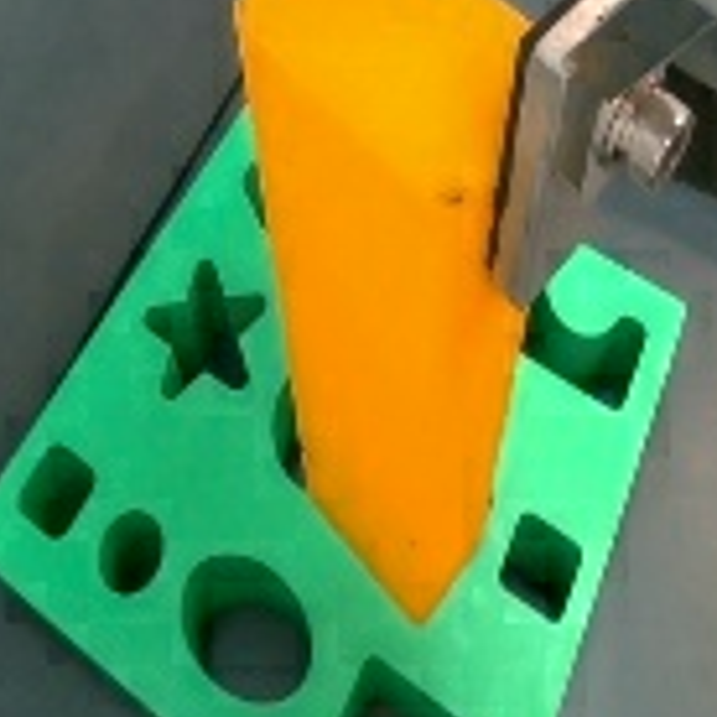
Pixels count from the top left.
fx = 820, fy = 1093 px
Find out if the spot at (x=194, y=413) is farther than 500mm from the camera
a: No
b: Yes
a
Need to know the nearer one: the spot at (x=142, y=7) or the spot at (x=413, y=49).
a: the spot at (x=142, y=7)
b: the spot at (x=413, y=49)
b
The spot at (x=122, y=262) nearer to the lens than the spot at (x=501, y=501)?
a: Yes
b: No
b
